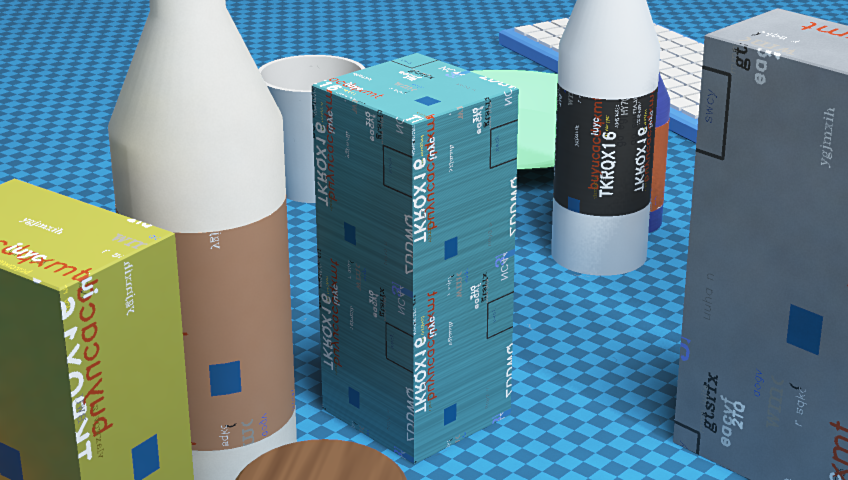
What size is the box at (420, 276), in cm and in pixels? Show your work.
Physical size ≈ 20.0 cm
Edges: (413, 54), (427, 457)
Apparent size = √((427 − 413)² + (457 − 54)²) = 403 px
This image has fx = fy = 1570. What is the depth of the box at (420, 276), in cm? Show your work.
Depth = focal length × physical size ÷ apparent size = 1570 × 20.0 ÷ 403 = 77.9 cm
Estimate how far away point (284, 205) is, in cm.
70.2
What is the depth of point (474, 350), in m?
0.782
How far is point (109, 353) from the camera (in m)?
0.609
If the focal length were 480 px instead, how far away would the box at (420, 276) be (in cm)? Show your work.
Depth = focal length × physical size ÷ apparent size = 480 × 20.0 ÷ 403 = 23.8 cm
